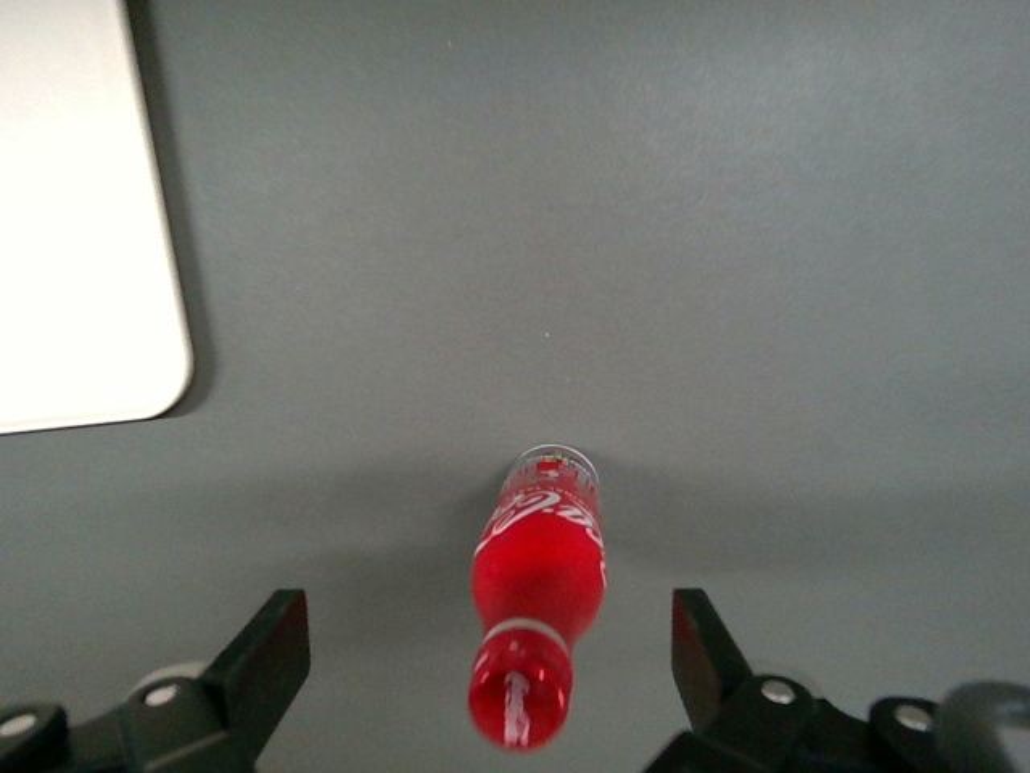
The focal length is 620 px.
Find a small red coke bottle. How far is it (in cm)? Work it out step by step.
Location: (538, 564)
Opposite edges: (473, 595), (600, 599)
Span in the image = sqrt((600 - 473)**2 + (599 - 595)**2) = 127 px
True span ~ 4.2 cm
Depth = focal length * true span / span in the image = 620 * 4.2 / 127 = 20.5 cm
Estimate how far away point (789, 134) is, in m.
0.299
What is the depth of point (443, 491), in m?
0.336
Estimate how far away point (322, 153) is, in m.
0.316
